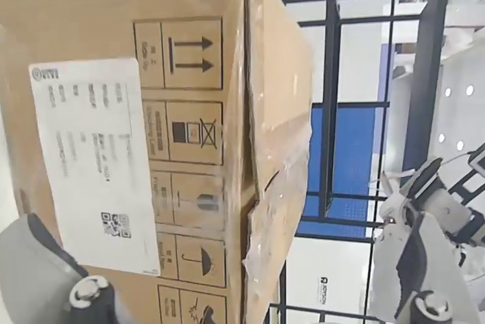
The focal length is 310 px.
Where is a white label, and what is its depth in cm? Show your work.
Position in the image: (92, 161)
Edges: (82, 60), (106, 268)
Size in the image = √((106 - 82)² + (268 - 60)²) = 209 px
Real size ≈ 13.1 cm
Depth = focal length × real size / size in the image = 310 × 13.1 / 209 = 19.4 cm
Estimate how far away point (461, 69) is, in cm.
538.5
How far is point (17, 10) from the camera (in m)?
0.164
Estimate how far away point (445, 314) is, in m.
0.073
